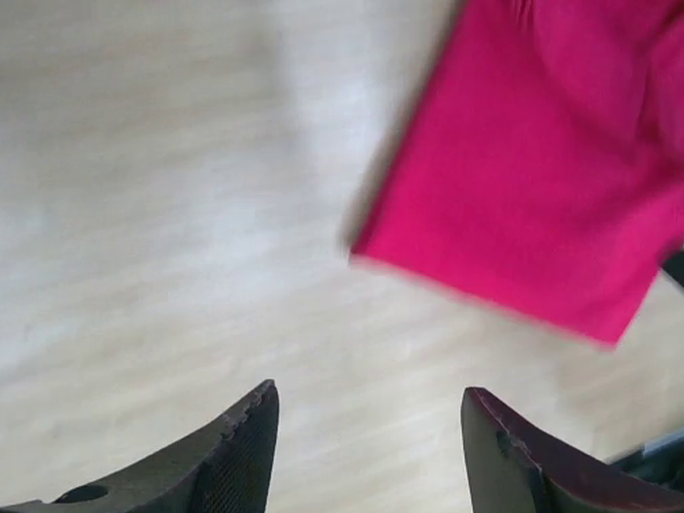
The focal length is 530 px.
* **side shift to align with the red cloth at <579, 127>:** right 10.6 cm
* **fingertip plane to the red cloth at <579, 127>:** 17.5 cm
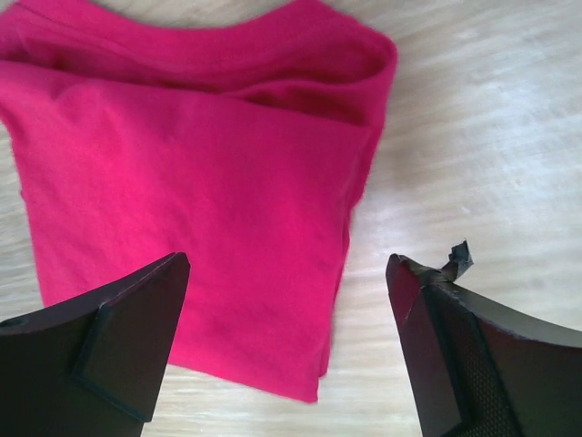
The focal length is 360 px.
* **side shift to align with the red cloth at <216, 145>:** left 3.6 cm
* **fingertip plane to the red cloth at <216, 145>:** 6.3 cm
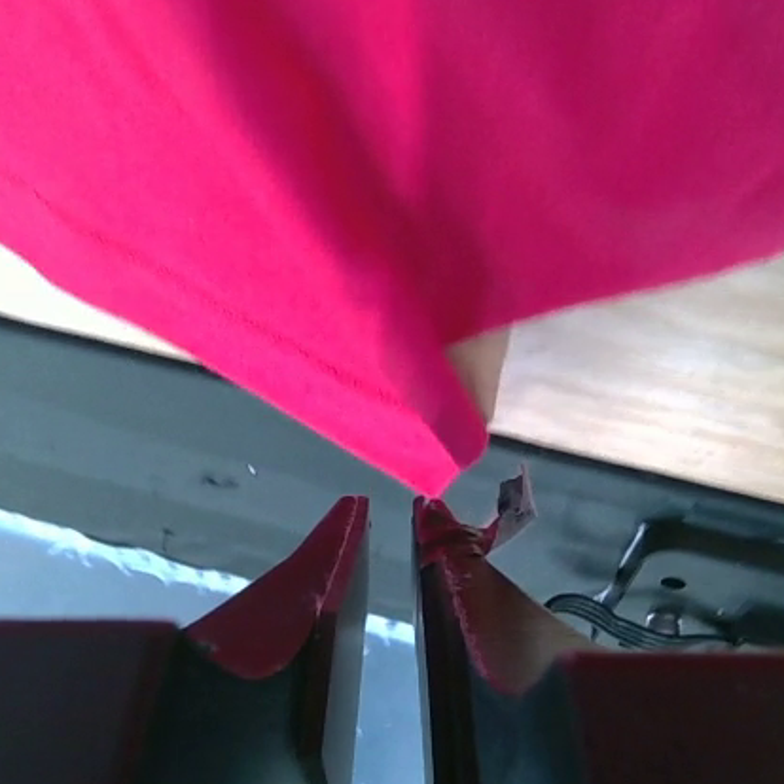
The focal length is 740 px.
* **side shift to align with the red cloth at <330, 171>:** left 1.0 cm
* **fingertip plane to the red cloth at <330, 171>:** 3.5 cm
